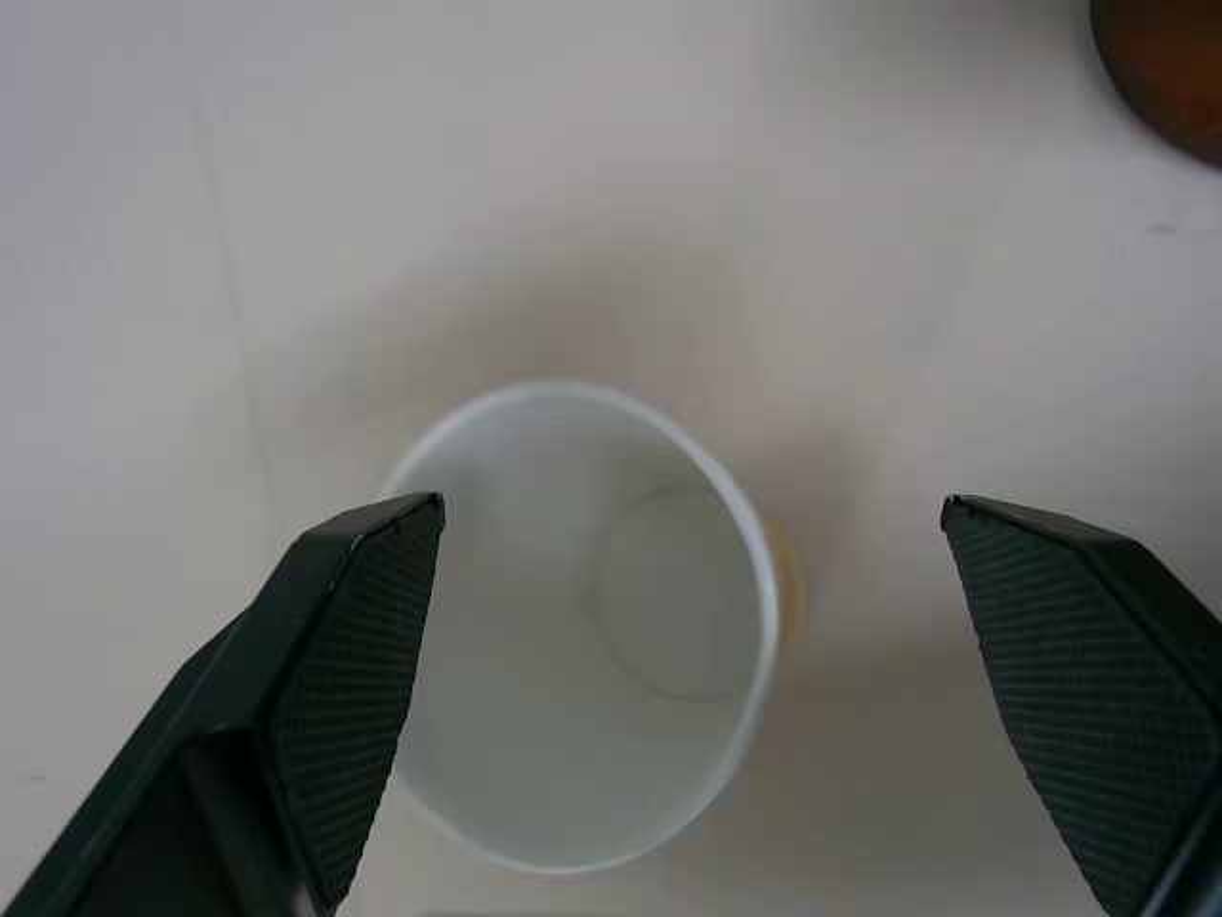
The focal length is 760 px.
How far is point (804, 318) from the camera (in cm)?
19.3
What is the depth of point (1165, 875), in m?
0.06
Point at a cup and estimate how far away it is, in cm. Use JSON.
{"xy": [617, 597], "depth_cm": 18.9}
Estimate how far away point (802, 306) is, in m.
0.19
